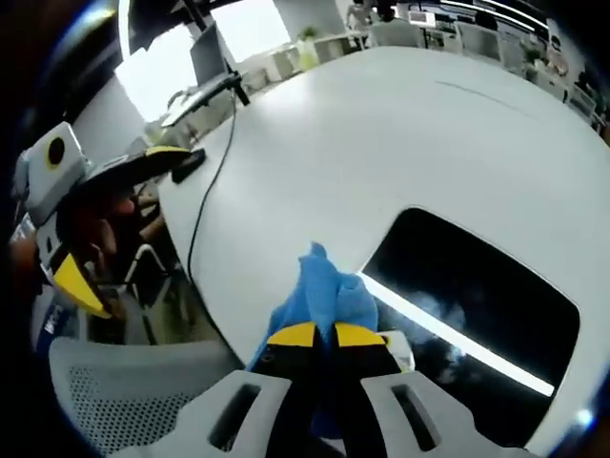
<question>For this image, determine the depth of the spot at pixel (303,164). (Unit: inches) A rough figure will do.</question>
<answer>~9 inches</answer>
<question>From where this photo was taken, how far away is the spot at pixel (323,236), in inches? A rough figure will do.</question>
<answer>~7 inches</answer>
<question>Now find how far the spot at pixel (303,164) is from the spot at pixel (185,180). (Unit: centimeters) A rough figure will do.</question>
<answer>~28 centimeters</answer>
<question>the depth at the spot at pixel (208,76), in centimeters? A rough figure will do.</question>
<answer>~54 centimeters</answer>
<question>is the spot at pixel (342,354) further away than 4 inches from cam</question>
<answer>nope</answer>
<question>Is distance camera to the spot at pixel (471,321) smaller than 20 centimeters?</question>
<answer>yep</answer>
